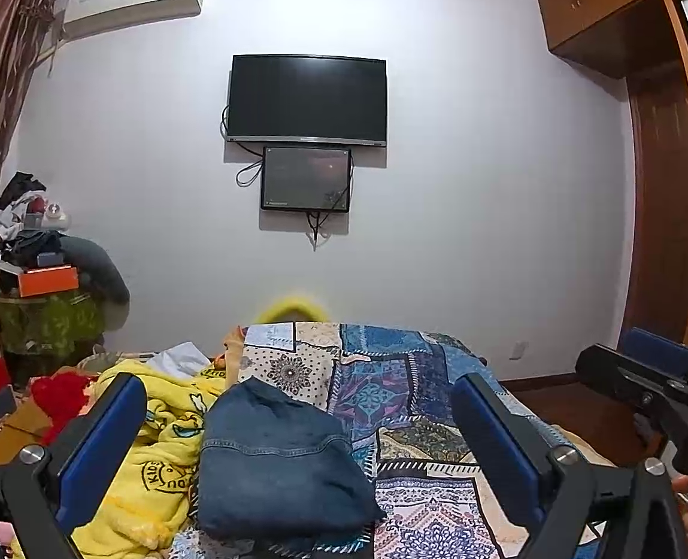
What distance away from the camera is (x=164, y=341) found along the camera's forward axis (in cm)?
169.9

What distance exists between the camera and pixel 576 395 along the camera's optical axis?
1.849 meters

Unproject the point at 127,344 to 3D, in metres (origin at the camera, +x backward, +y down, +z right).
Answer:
(-1.674, 0.352, -1.130)

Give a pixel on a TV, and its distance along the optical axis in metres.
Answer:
(308, 99), 1.507 metres

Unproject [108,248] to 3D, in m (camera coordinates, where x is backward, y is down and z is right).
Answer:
(-1.577, -0.157, -1.183)

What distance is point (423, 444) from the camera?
1.931ft

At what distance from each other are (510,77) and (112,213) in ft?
7.317

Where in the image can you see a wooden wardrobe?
(670, 156)

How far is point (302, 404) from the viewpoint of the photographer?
1.972ft

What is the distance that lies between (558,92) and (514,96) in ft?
1.207

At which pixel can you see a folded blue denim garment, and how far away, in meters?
[281,467], 0.463 meters

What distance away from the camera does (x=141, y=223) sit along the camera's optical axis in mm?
1582

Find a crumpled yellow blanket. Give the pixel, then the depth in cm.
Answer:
(143, 479), 44.3 cm

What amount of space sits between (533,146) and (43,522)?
215.9cm

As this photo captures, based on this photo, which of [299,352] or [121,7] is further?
[121,7]

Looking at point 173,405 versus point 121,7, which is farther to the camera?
point 121,7

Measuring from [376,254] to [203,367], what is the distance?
3.201 feet

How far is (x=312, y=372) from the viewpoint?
852 mm

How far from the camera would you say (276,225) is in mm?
1665

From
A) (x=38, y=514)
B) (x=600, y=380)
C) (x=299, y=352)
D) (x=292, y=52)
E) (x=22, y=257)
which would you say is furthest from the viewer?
(x=292, y=52)

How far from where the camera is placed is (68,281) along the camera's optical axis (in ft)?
3.965

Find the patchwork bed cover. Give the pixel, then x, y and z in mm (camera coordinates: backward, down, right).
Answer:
(436, 539), at (-390, 344, 135)
